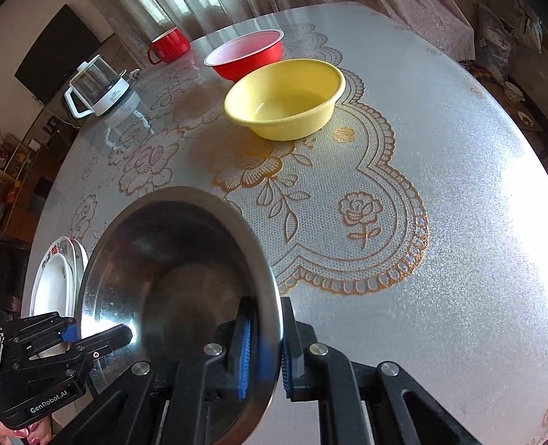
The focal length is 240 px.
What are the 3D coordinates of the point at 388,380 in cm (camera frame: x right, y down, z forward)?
(3.9, 5.2, 5.8)

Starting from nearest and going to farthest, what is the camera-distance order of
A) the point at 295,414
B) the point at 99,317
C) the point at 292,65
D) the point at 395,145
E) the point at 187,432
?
the point at 187,432 < the point at 295,414 < the point at 99,317 < the point at 395,145 < the point at 292,65

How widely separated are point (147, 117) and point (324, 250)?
389 millimetres

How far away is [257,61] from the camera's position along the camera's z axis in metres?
0.242

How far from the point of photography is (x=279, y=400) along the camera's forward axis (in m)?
0.122

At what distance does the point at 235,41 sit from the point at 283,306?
37.4cm

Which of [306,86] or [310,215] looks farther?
[306,86]

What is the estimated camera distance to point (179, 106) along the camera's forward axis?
12.75 inches

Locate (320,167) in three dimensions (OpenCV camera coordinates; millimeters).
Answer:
(39, -47, 192)

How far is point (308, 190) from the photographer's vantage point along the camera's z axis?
185 mm

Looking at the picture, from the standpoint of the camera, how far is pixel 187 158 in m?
0.251

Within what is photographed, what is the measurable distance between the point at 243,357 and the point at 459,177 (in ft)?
0.677

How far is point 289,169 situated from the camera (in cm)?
20.0

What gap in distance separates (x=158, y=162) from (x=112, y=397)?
0.910 ft

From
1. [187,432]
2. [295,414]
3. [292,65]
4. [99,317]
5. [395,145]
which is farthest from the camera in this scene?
[292,65]

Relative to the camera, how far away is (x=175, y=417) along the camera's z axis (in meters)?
0.042

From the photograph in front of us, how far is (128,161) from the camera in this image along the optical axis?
301 mm

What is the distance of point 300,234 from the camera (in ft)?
0.559

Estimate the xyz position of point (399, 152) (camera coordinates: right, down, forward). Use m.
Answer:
(0.109, -0.063, 0.177)

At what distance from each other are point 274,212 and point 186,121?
0.213m

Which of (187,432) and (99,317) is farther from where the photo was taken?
(99,317)

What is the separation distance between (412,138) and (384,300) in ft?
0.482

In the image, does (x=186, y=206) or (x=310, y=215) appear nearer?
(x=186, y=206)
